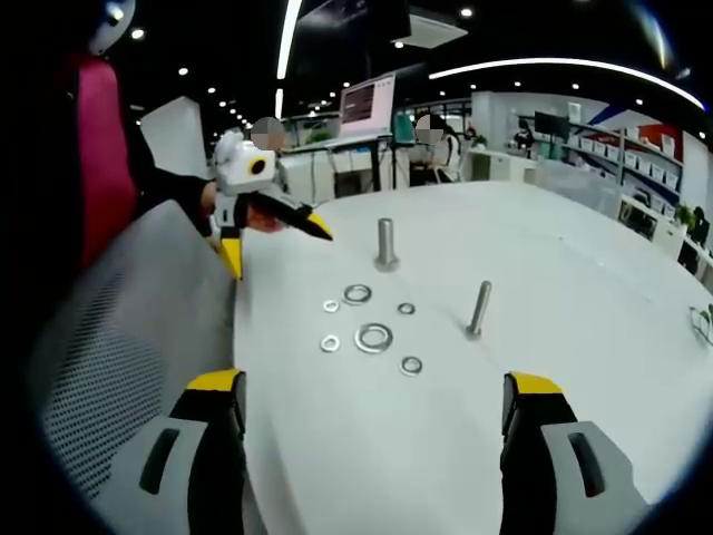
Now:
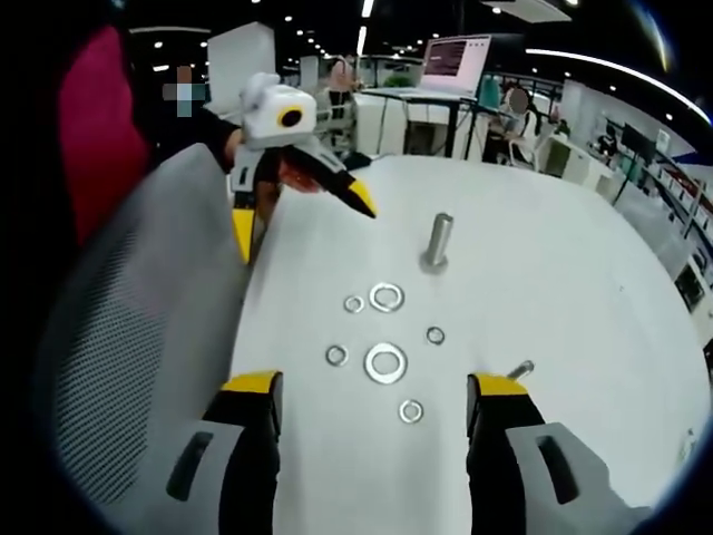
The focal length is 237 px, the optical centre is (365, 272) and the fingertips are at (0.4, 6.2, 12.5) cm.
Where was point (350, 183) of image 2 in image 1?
[308, 215]
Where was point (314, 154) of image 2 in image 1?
[276, 197]
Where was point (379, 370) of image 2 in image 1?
[369, 344]
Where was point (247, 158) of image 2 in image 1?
[225, 202]
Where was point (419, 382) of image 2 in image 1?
[407, 344]
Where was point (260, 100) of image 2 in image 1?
[231, 155]
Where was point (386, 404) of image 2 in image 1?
[385, 366]
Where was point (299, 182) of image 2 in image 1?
[264, 224]
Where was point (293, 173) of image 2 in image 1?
[259, 217]
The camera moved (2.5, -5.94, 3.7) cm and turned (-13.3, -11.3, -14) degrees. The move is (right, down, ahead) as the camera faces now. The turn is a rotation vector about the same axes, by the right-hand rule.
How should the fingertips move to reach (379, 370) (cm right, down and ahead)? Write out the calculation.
Match in image 1: (369, 344)
Lens distortion: small
Corrected for the turn = (369, 344) rotated by (13.3, 11.3, 14) degrees = (404, 292)
Shift in y = 292 - 370 = -78 px
Pixels from centre = 292 - 272 = 20 px
Depth = (focal length * move down - pixels from centre * move ahead) / shift = (237 * (-5.94) - 20 * 3.7) / (-78) = (-1407.78 - 74) / (-78) = -1481.78 / (-78) = 19.0 cm
Right of the camera ≈ 1.3 cm
Down from the camera ≈ 8.4 cm
From the fingertips = (right, down, depth) - fingertips = (1.3, 8.4, 19.0) - (0.4, 6.2, 12.5) = (0.9, 2.2, 6.5) cm
Between the fingers? no
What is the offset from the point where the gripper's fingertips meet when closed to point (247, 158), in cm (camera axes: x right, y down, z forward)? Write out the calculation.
Match in image 1: (225, 202)
Lens distortion: too large to triangulate
Depth ≈ 18.4 cm
Right of the camera ≈ -11.0 cm
Down from the camera ≈ -10.7 cm
From the fingertips = (right, down, depth) - fingertips = (-11.0, -10.7, 18.4) - (0.4, 6.2, 12.5) = (-11.4, -16.9, 5.9) cm
Between the fingers? no
